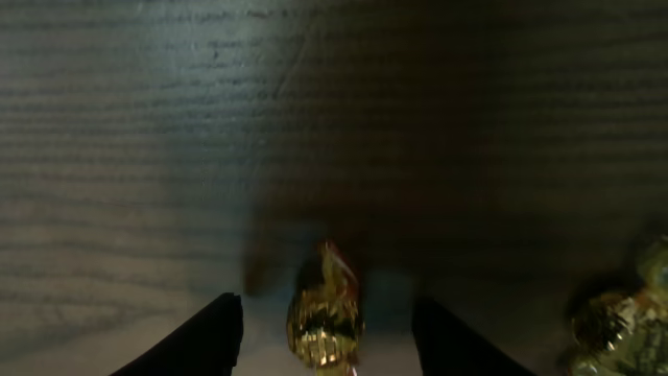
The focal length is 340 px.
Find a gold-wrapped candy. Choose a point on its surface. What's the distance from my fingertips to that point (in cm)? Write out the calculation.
Where the fingertips would meet: pixel (333, 296), depth ≈ 9.9 cm
Gold-wrapped candy: pixel (326, 324), depth ≈ 8.4 cm
Forward = object depth − fingertip depth = 8.4 − 9.9 = -1.5 cm
Right of the fingertips ≈ -0.2 cm
Down from the fingertips ≈ 0.2 cm
Total distance = √(forward² + right² + down²) = √((-1.5)² + (-0.2)² + 0.2²) = 1.5 cm
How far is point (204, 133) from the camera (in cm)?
8.3
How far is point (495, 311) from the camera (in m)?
0.10
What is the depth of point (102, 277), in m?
0.10
